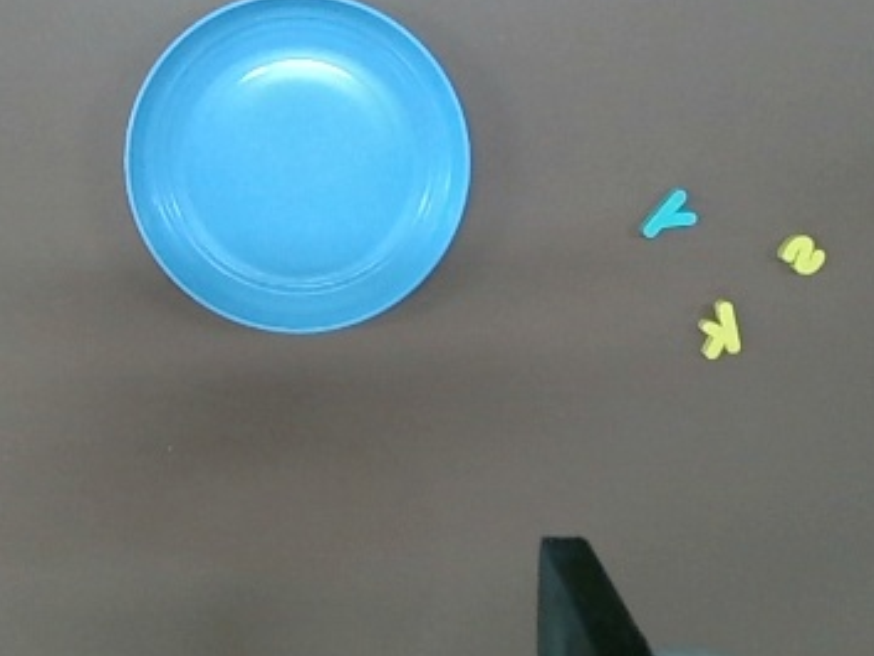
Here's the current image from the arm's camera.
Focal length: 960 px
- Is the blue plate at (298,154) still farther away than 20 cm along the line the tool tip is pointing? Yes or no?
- Yes
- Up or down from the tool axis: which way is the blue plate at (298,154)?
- Up
